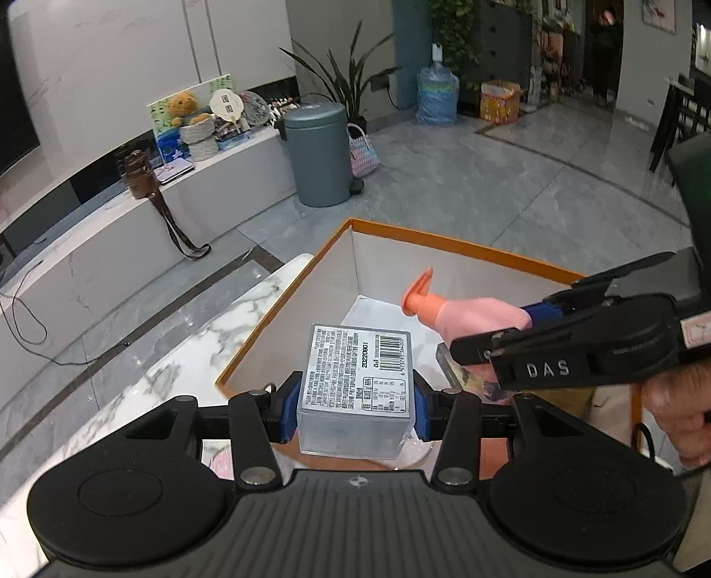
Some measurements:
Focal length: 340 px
Taking depth into account, pixel [114, 82] and pixel [71, 295] are 80.9cm apart.
Pixel [177, 230] has a depth from the camera of 110.6cm.
The estimated depth of pixel [114, 82] from the camera is 82.8cm.
The camera is separated from pixel [304, 402] by 11.3cm.
The scene depth at pixel [71, 295] is 87.4cm.
The actual distance between pixel [193, 353] and pixel [304, 402] is close to 31.2cm.
The scene depth at pixel [502, 293] is 31.0cm.
Of pixel [193, 353] and pixel [337, 416], the more distant from the viewpoint is pixel [193, 353].
